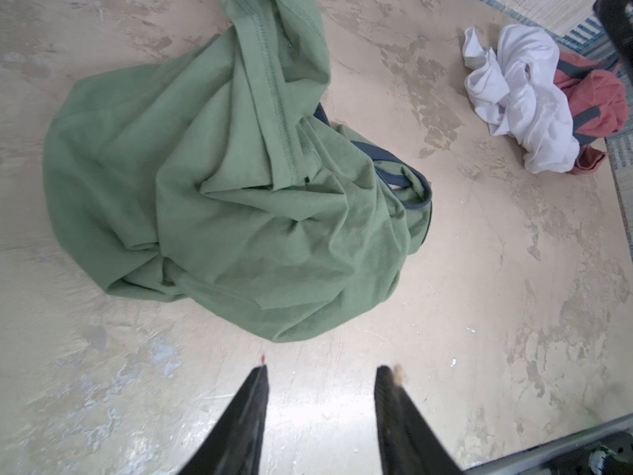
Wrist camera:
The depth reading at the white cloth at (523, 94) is 399 mm.
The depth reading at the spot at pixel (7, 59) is 226 mm.
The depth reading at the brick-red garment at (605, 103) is 441 mm.
